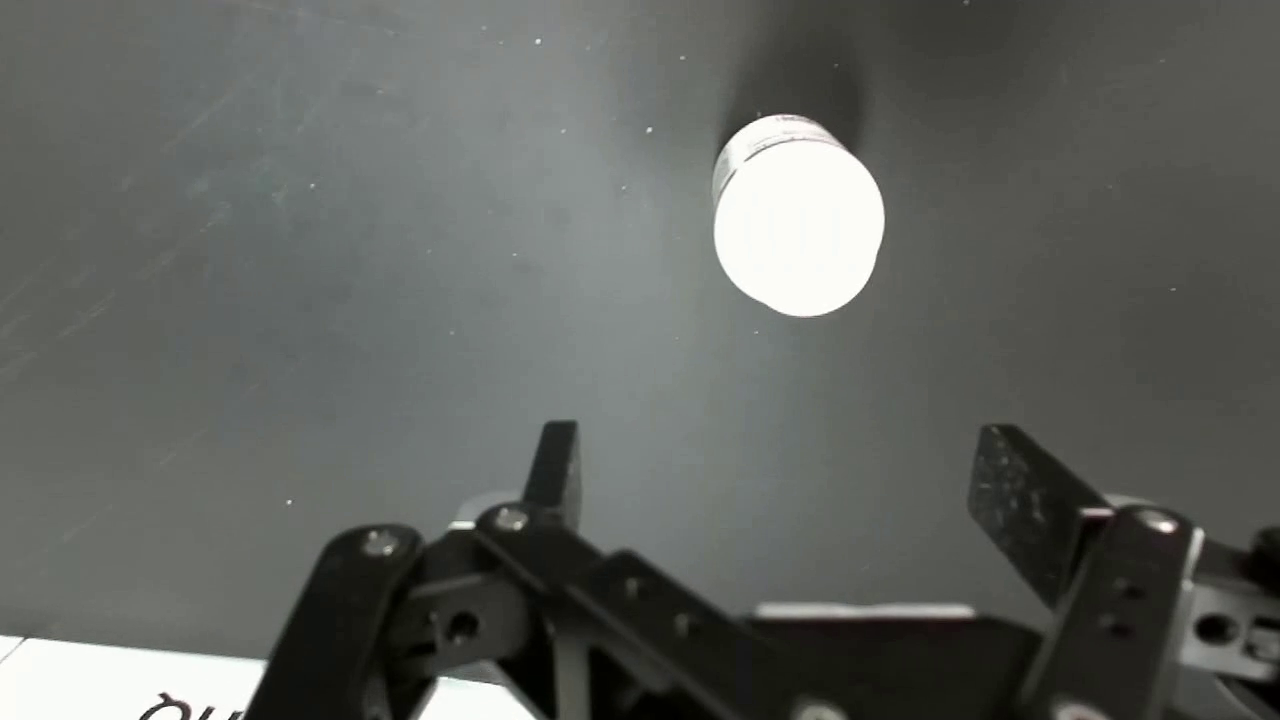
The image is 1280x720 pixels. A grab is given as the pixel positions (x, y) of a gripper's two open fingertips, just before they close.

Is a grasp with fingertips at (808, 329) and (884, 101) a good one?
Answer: Yes

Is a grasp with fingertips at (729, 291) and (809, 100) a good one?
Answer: Yes

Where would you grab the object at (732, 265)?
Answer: [[692, 261], [897, 159]]

